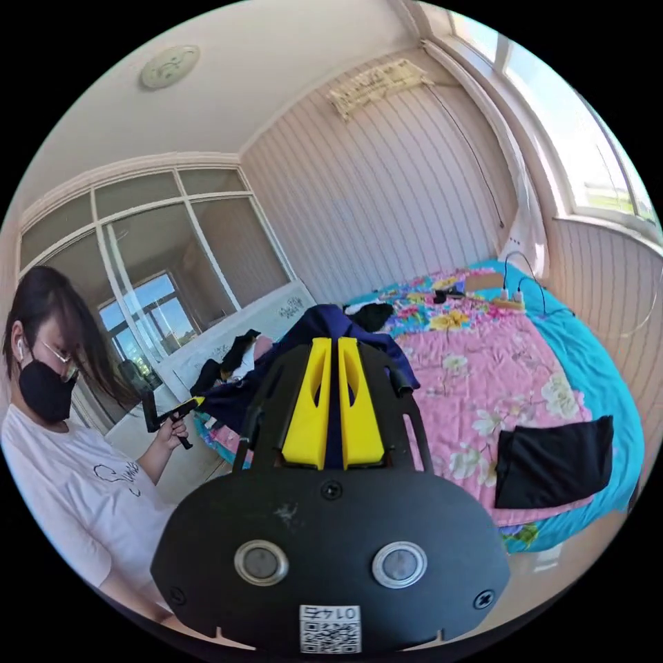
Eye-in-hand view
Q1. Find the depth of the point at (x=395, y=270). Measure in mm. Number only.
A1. 1979

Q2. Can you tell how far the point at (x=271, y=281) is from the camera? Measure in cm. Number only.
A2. 230.3

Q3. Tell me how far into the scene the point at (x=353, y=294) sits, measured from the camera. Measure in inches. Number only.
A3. 93.7

